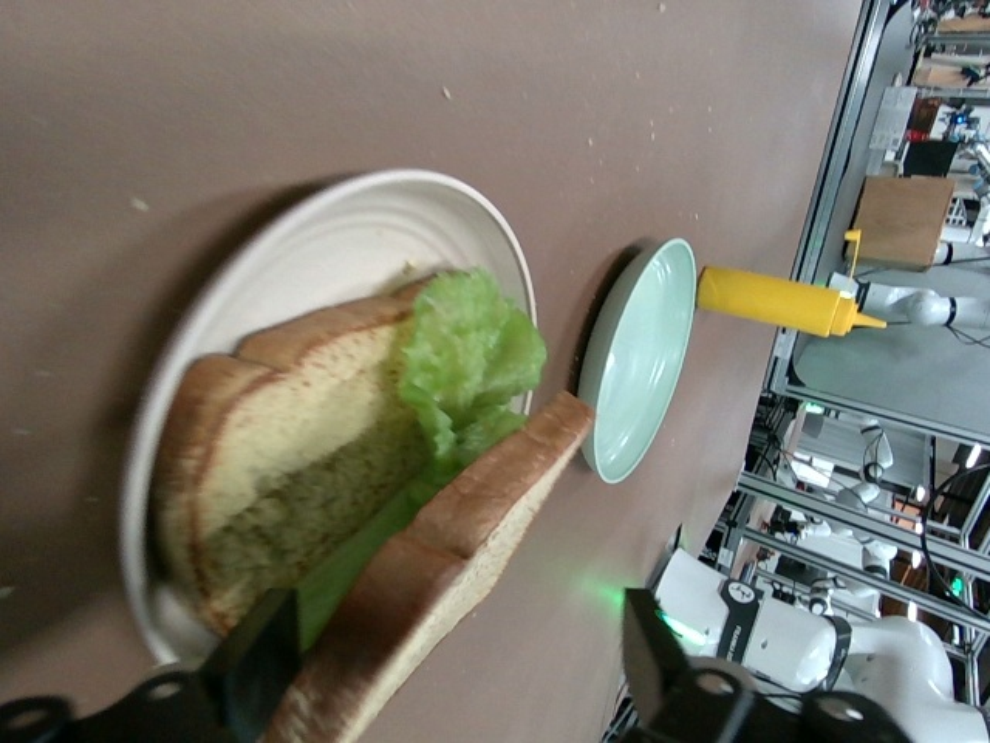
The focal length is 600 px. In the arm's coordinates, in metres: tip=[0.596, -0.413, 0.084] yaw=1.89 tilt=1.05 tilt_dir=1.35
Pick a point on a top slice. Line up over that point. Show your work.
Top slice: pixel (449, 598)
Where the gripper would land: (287, 506)
Offset right in the image ≈ -0.003 m
Offset up in the image ≈ 0.004 m
Image right, in the arm's axes = (cos(yaw), sin(yaw)) = (cos(1.89), sin(1.89)) = (-0.314, 0.949)
Image up, in the arm's axes = (-sin(yaw), cos(yaw)) = (-0.949, -0.314)
Move = offset right · image right + offset up · image up = -0.003 · (-0.314, 0.949) + 0.004 · (-0.949, -0.314) = (-0.003, -0.004) m
New position = tip + move = (0.596, -0.413) + (-0.003, -0.004) = (0.593, -0.417) m
Length of the move = √((-0.003)² + (-0.004)²) = 0.005 m
Lined up before the move (within 0.02 m)? 0.005 < 0.02, so yes
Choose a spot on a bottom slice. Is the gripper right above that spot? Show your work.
Bottom slice: pixel (288, 463)
Where the gripper would land: (287, 506)
Offset right in the image ≈ 0.005 m
Offset up in the image ≈ 0.014 m
Image right, in the arm's axes = (cos(yaw), sin(yaw)) = (cos(1.89), sin(1.89)) = (-0.314, 0.949)
Image up, in the arm's axes = (-sin(yaw), cos(yaw)) = (-0.949, -0.314)
Move = offset right · image right + offset up · image up = 0.005 · (-0.314, 0.949) + 0.014 · (-0.949, -0.314) = (-0.015, 0.000) m
New position = tip + move = (0.596, -0.413) + (-0.015, 0.000) = (0.581, -0.413) m
Length of the move = √((-0.015)² + 0.000²) = 0.015 m
Lined up (within 0.02 m)? 0.015 < 0.02, so yes
